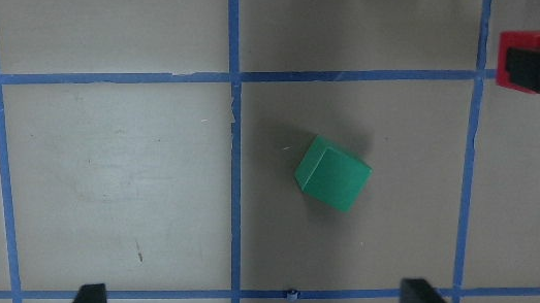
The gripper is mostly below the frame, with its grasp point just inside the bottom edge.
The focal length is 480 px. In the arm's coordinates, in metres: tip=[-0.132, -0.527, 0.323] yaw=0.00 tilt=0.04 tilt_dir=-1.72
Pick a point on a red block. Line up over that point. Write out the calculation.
Red block: pixel (520, 41)
Going straight down, the gripper lands at: (228, 126)
Gap right in the picture ≈ 0.247 m
Gap up in the picture ≈ 0.078 m
Picture right, in the arm's axes = (cos(yaw), sin(yaw)) = (cos(0.00), sin(0.00)) = (1.000, 0.000)
Picture up, in the arm's axes = (-sin(yaw), cos(yaw)) = (0.000, 1.000)
Move = gap right × picture right + gap up × picture up = 0.247 × (1.000, 0.000) + 0.078 × (0.000, 1.000) = (0.247, 0.078) m
New position = tip + move = (-0.132, -0.527) + (0.247, 0.078) = (0.115, -0.449) m
Length of the move = √(0.247² + 0.078²) = 0.259 m
Lined up before moving (within 0.02 m)? 0.259 ≥ 0.02, so no
